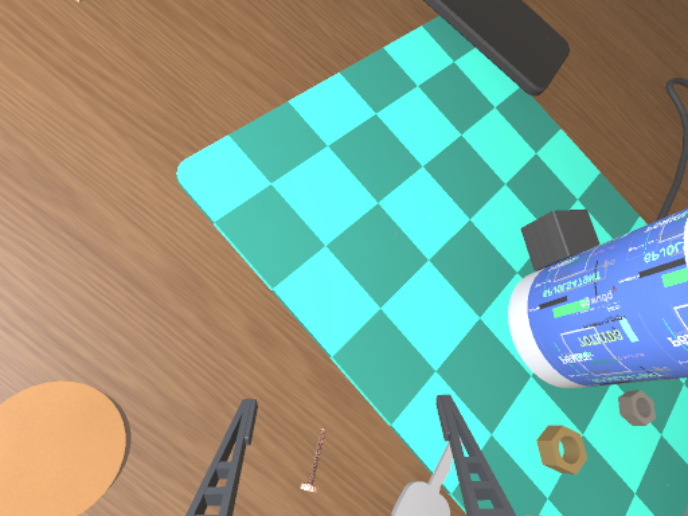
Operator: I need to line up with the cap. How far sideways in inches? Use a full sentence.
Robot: To be in line with the cap, the fingertips should slide 3.5 inches to the left.
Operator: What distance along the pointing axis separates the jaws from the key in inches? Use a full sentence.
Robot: Looking down the gripper's axis, the fingertips are behind the key by 0.2 inches.
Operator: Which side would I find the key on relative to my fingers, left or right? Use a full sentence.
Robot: The key is positioned to the gripper's right.
